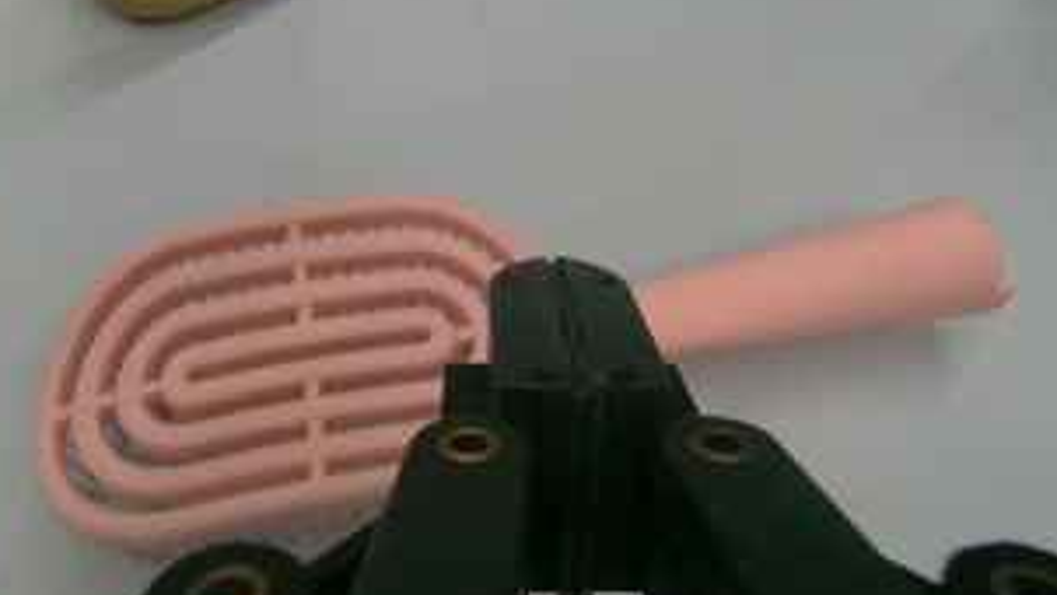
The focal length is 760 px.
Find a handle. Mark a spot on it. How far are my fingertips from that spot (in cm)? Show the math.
Where the fingertips would meet: at (538, 330), depth: about 11.4 cm
Handle: at (887, 271), depth: about 17.8 cm
Ahead = object depth - fingertip depth = 17.8 - 11.4 = 6.4 cm
Right of the fingertips: about 8.8 cm
Down from the fingertips: about -1.0 cm
Distance = sqrt(ahead^2 + right^2 + down^2) = sqrt(6.4^2 + 8.8^2 + (-1.0)^2) = 10.9 cm
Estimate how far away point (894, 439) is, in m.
0.188
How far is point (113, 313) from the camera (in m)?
0.178
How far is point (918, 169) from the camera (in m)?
0.236
